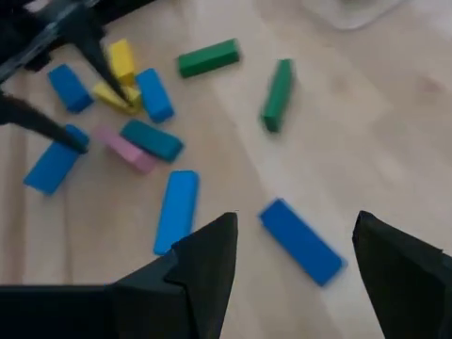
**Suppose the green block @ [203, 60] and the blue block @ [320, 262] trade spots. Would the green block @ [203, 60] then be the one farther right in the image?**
Yes.

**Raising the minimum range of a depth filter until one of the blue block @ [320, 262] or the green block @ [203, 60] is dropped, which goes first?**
The blue block.

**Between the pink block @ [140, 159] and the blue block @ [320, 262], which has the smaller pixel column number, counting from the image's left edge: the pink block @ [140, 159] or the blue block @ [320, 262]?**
The pink block.

